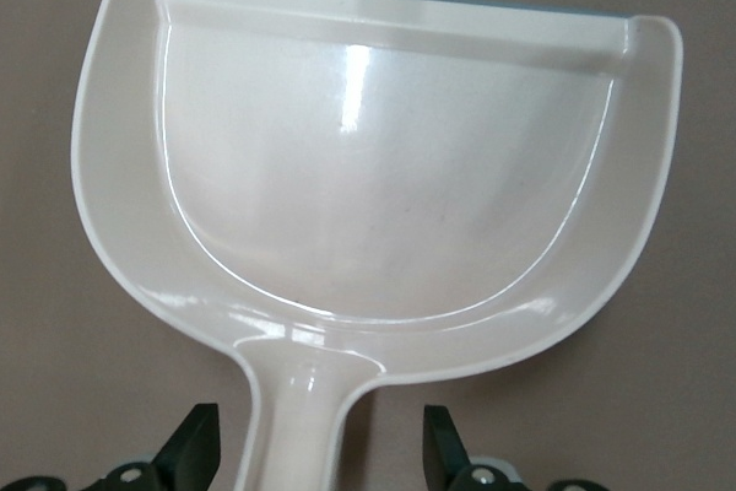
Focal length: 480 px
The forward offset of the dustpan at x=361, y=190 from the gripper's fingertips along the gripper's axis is 43 millimetres.
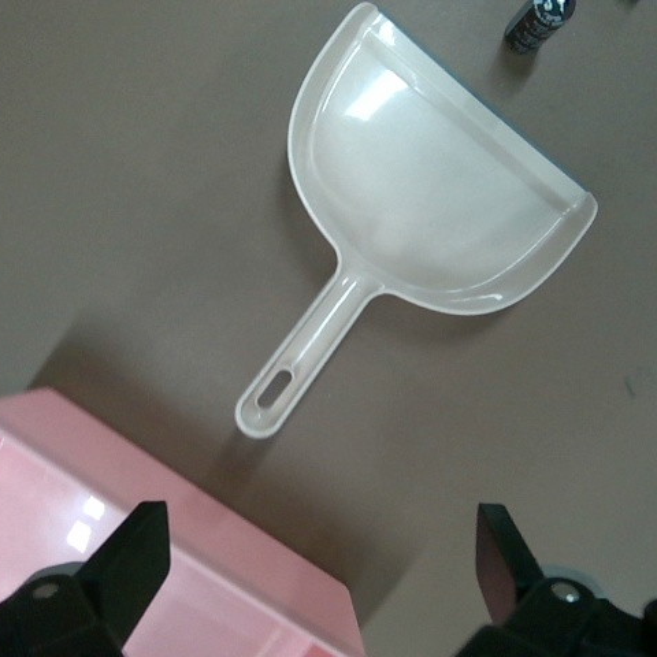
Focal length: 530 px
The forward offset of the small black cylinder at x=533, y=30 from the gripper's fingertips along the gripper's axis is 240 millimetres.
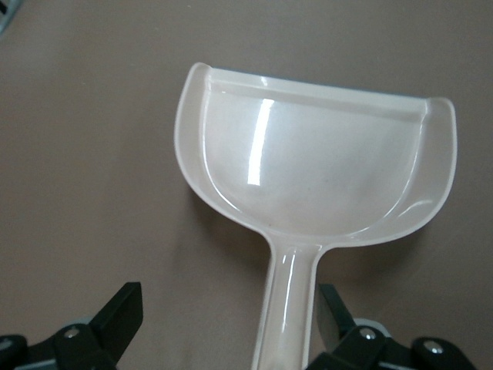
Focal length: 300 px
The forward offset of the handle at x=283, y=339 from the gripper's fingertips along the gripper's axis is 16 millimetres.
